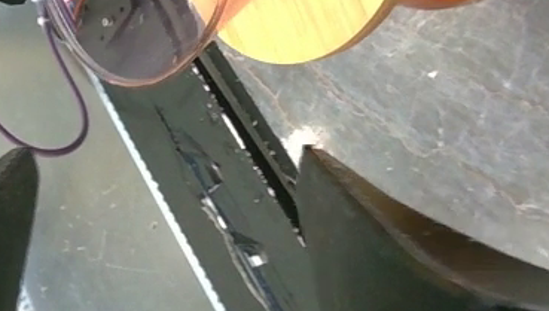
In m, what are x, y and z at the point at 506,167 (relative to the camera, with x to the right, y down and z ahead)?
(0.121, 0.005, 0.367)

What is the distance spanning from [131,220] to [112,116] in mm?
101

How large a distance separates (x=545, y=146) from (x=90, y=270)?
492 millimetres

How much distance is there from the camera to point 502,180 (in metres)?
0.370

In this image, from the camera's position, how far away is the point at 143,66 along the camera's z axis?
21.3 centimetres

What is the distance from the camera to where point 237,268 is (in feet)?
1.702

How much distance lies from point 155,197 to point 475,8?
0.331 metres

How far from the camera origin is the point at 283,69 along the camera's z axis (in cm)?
45.2

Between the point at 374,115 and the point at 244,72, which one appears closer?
the point at 374,115

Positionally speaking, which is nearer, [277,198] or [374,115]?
[374,115]

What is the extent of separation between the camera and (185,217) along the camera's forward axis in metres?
0.554

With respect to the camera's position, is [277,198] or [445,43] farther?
[277,198]

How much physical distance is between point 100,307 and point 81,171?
0.490ft

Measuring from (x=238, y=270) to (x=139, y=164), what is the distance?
14.1 cm

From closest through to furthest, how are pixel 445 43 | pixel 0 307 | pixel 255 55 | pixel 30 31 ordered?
pixel 0 307 → pixel 255 55 → pixel 445 43 → pixel 30 31

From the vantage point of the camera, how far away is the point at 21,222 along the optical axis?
12.9cm

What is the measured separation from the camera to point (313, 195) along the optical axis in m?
0.138

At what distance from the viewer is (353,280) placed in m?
0.111

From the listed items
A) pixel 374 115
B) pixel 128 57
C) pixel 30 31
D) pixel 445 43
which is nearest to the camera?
pixel 128 57

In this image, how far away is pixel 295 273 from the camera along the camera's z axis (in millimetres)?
487

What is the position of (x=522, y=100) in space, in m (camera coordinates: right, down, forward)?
(0.126, -0.030, 0.352)

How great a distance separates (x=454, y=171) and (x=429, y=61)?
6.4 centimetres

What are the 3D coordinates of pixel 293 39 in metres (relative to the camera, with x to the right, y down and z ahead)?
(0.007, -0.047, 0.258)
